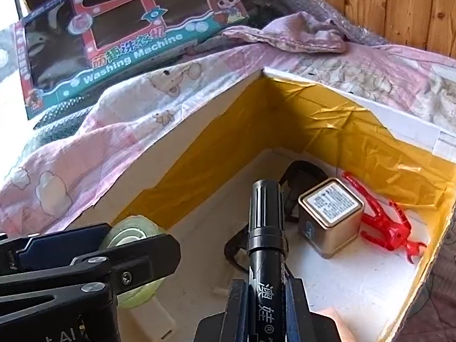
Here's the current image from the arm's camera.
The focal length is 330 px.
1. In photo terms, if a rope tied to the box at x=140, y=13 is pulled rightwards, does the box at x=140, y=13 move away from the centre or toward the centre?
Toward the centre.
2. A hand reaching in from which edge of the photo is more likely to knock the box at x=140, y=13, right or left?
Left.
